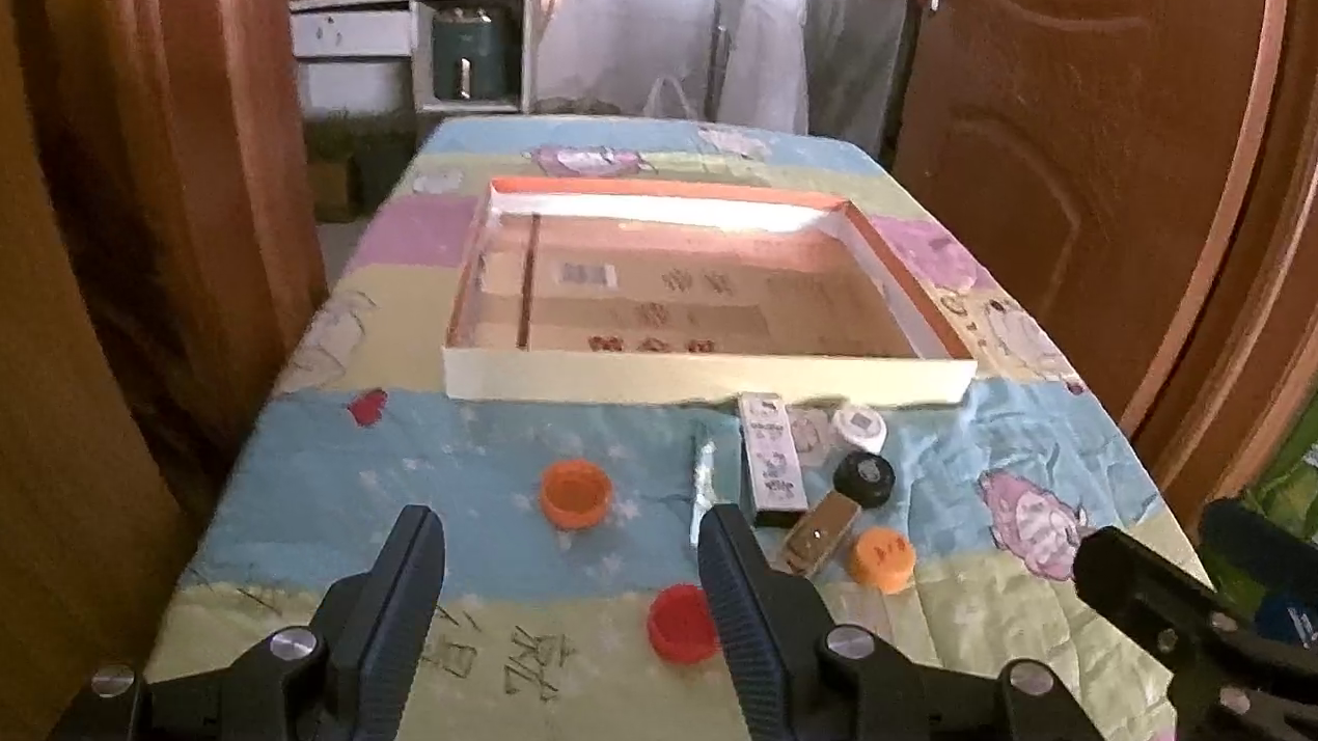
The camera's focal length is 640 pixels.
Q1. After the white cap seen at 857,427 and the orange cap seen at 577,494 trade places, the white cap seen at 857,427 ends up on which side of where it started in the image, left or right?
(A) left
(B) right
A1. (A) left

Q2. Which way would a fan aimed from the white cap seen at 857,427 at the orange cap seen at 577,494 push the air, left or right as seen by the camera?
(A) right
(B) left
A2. (B) left

